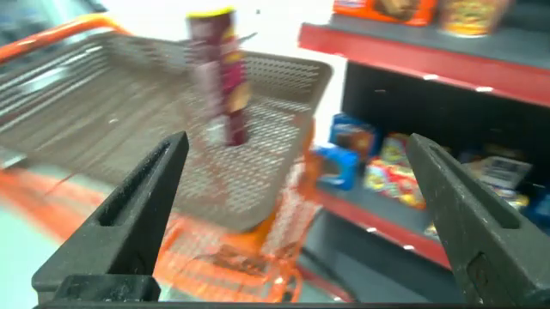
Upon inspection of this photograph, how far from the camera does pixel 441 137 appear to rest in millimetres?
754

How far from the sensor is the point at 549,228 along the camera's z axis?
0.63 metres

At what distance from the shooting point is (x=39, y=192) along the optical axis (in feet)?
1.45

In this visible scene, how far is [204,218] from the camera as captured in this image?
0.940 ft

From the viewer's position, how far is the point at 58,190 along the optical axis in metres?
0.42

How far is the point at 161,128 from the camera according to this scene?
0.51 m

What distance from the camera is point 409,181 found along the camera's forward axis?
67.5 centimetres
